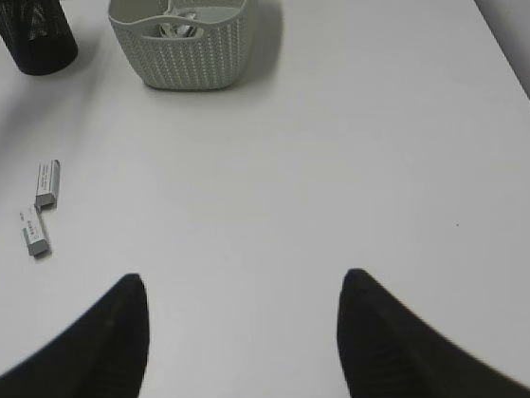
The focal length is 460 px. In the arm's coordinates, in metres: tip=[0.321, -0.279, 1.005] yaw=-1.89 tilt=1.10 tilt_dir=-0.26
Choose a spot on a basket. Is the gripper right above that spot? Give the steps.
Basket: at (208, 61)
Spot straight below the gripper: below the image
Offset right in the image ≈ -0.052 m
Offset up in the image ≈ 0.373 m
Image right, in the arm's axes = (cos(yaw), sin(yaw)) = (cos(-1.89), sin(-1.89)) = (-0.314, -0.949)
Image up, in the arm's axes = (-sin(yaw), cos(yaw)) = (0.949, -0.314)
Move = offset right * image right + offset up * image up = -0.052 * (-0.314, -0.949) + 0.373 * (0.949, -0.314) = (0.370, -0.068) m
New position = tip + move = (0.321, -0.279) + (0.370, -0.068) = (0.691, -0.347) m
Distance to move = sqrt(0.370^2 + (-0.068)^2) = 0.376 m
Lined up (within 0.02 m)? 0.376 >= 0.02, so no
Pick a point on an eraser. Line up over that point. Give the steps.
Eraser: at (48, 180)
Spot straight below the gripper: below the image
Offset right in the image ≈ -0.207 m
Offset up in the image ≈ 0.250 m
Image right, in the arm's axes = (cos(yaw), sin(yaw)) = (cos(-1.89), sin(-1.89)) = (-0.314, -0.949)
Image up, in the arm's axes = (-sin(yaw), cos(yaw)) = (0.949, -0.314)
Move = offset right * image right + offset up * image up = -0.207 * (-0.314, -0.949) + 0.250 * (0.949, -0.314) = (0.302, 0.118) m
New position = tip + move = (0.321, -0.279) + (0.302, 0.118) = (0.623, -0.161) m
Distance to move = sqrt(0.302^2 + 0.118^2) = 0.324 m
Lined up before moving (within 0.02 m)? 0.324 >= 0.02, so no
